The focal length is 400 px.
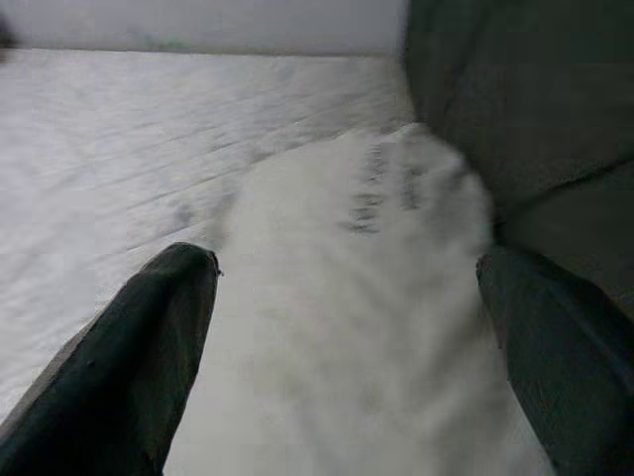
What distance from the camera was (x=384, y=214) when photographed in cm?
36.8

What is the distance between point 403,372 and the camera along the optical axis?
0.254m

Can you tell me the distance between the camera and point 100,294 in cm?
53.3

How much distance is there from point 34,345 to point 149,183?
331mm

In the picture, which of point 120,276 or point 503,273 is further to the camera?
point 120,276

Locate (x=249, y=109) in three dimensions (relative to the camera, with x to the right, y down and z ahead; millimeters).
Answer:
(-161, -288, 936)

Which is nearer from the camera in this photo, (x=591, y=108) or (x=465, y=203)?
(x=591, y=108)

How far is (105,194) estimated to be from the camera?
2.291 ft

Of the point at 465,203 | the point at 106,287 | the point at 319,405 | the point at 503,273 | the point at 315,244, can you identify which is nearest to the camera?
the point at 503,273

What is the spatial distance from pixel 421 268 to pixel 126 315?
0.918 feet

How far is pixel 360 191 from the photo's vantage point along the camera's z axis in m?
0.397

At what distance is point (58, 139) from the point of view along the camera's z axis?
85.5 cm

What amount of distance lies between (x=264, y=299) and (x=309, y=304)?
0.113 ft

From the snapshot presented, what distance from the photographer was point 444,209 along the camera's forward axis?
391mm

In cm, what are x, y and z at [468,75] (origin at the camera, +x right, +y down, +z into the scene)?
(18.4, -19.5, 49.9)

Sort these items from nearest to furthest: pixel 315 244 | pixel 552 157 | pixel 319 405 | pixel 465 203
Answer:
pixel 319 405 → pixel 552 157 → pixel 315 244 → pixel 465 203

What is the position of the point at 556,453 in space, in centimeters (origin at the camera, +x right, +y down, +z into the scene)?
(4.3, 4.0, 7.4)

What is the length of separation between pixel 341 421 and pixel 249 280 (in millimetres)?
131

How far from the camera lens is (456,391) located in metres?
0.249

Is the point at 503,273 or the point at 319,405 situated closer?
the point at 503,273

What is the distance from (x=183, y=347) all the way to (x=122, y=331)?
0.019m

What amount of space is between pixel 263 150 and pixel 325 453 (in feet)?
2.154

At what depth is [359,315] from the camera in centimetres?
28.7
